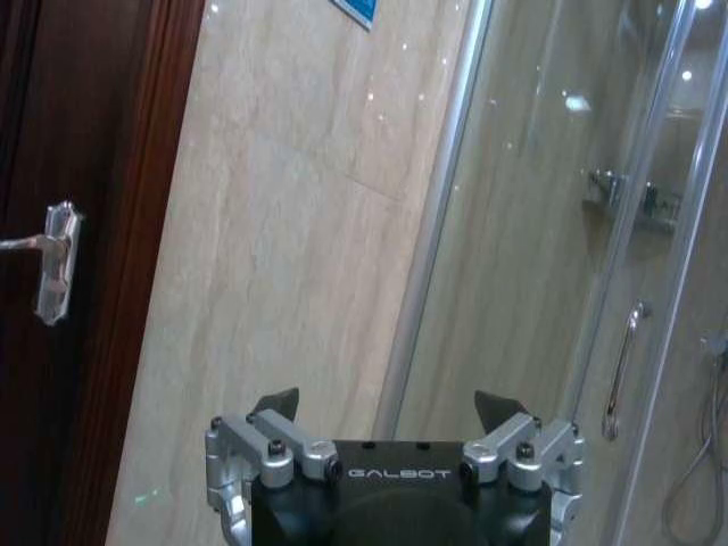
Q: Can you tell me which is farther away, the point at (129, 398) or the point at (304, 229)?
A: Of the point at (129, 398) and the point at (304, 229), the camera is farther from the point at (304, 229).
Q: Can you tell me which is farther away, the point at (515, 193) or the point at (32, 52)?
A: Of the point at (515, 193) and the point at (32, 52), the camera is farther from the point at (515, 193).
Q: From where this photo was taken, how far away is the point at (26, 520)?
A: The point at (26, 520) has a depth from the camera of 58.2 centimeters.
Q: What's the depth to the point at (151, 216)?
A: In this image, the depth of the point at (151, 216) is roughly 51.9 centimeters.
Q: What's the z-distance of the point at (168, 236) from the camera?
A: The distance from the camera to the point at (168, 236) is 55.5 centimeters.
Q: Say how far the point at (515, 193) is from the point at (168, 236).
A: Between the point at (515, 193) and the point at (168, 236), the distance is 61.1 centimeters.
